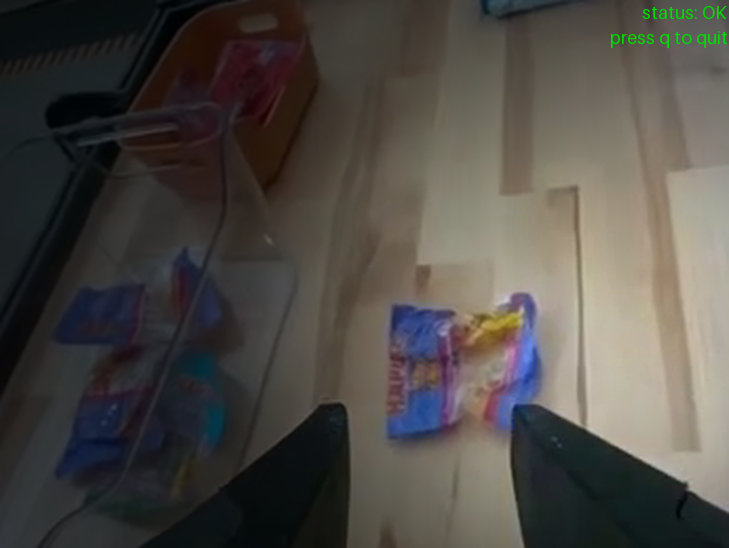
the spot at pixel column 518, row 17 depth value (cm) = 48.8
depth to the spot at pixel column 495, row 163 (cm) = 40.7
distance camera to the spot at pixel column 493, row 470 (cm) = 29.1
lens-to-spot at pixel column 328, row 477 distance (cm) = 7.9
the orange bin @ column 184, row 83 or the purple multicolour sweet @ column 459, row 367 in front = purple multicolour sweet
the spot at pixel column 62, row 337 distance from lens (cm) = 38.9
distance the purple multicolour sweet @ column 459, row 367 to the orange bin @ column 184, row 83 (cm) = 32.4
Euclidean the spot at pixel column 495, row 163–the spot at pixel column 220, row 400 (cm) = 20.7
